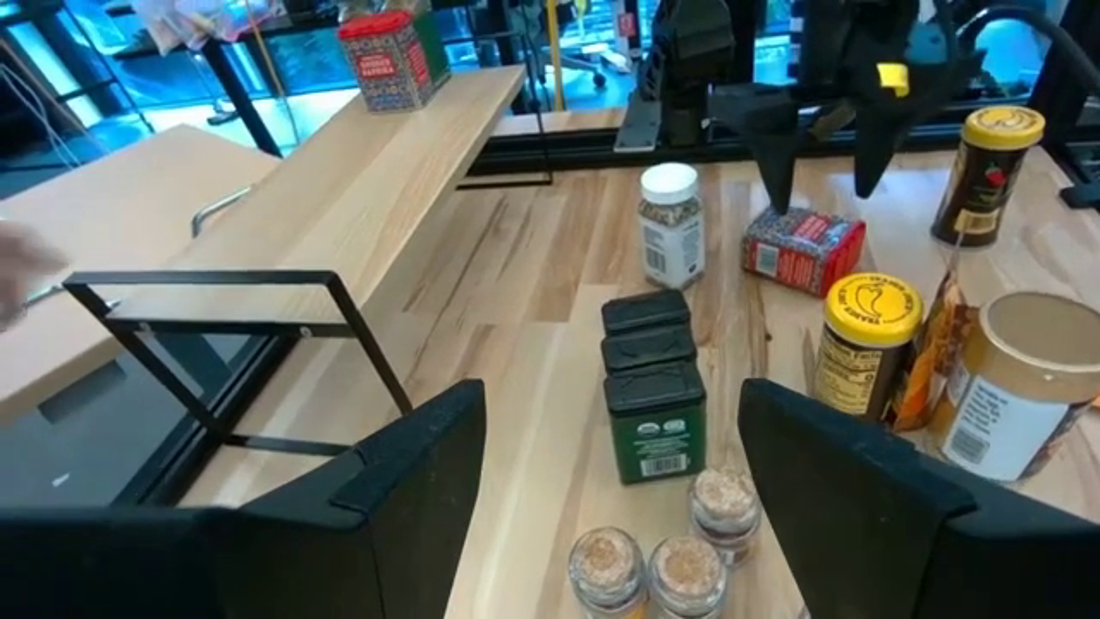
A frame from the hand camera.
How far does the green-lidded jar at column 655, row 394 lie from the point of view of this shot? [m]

Close to 0.324 m.

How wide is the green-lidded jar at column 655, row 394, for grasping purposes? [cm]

Close to 5.5 cm.

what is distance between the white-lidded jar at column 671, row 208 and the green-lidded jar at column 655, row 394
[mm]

About 189 mm apart.

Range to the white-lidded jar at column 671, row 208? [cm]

The camera is 45.3 cm from the white-lidded jar at column 671, row 208.

